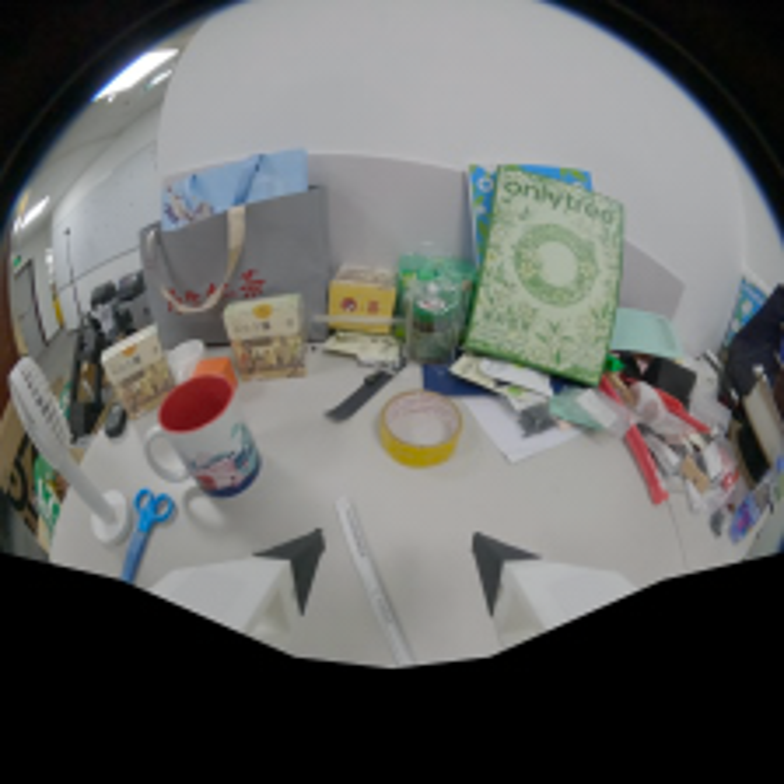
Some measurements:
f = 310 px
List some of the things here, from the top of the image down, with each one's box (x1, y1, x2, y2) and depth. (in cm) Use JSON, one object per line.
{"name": "light blue bag", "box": [161, 150, 308, 231], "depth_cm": 32.8}
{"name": "gray paper bag", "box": [140, 189, 336, 350], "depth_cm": 33.8}
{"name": "yellow box", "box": [329, 266, 396, 332], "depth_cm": 41.1}
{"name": "green transparent container", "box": [406, 276, 466, 364], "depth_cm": 38.4}
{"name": "beige small box", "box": [224, 294, 308, 382], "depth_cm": 35.4}
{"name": "beige small box", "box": [102, 326, 175, 420], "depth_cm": 30.1}
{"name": "red and white mug", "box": [144, 374, 262, 497], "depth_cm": 27.4}
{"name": "yellow tape roll", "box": [382, 392, 462, 469], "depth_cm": 34.0}
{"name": "white pen", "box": [336, 497, 416, 665], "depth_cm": 24.3}

